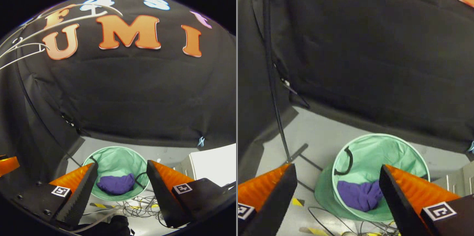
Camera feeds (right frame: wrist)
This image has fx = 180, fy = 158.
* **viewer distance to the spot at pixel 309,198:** 84.2 centimetres
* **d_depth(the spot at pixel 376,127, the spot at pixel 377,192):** 34.2 centimetres
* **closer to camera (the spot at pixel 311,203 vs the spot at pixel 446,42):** the spot at pixel 446,42
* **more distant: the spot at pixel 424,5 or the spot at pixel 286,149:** the spot at pixel 286,149
